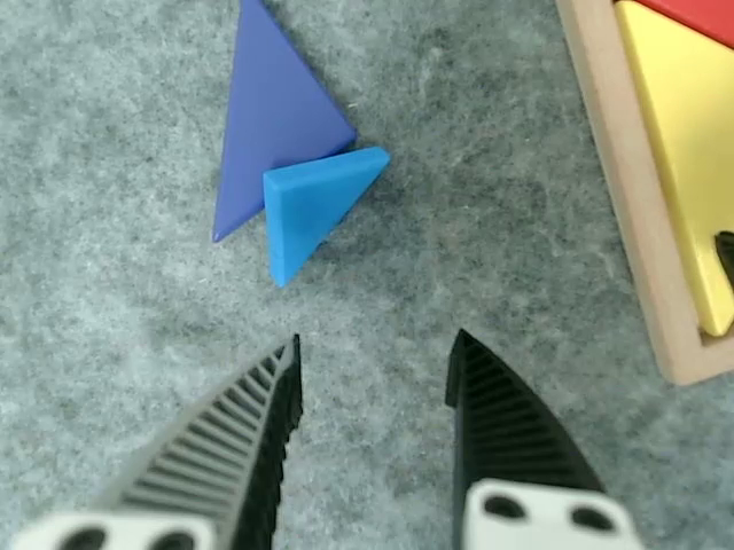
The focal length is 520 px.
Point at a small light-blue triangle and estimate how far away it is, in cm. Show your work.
Position in the image: (311, 202)
Opposite edges: (274, 170), (337, 223)
Span in the image = sqrt((337 - 274)^2 + (223 - 170)^2) = 82 px
True span: about 2.3 cm
Distance from the camera = focal length * true span / span in the image = 520 * 2.3 / 82 = 14.6 cm
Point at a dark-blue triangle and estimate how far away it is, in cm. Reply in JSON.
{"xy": [270, 115], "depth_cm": 13.8}
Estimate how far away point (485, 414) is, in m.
0.099
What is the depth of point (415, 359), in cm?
15.8
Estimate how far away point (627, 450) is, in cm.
16.3
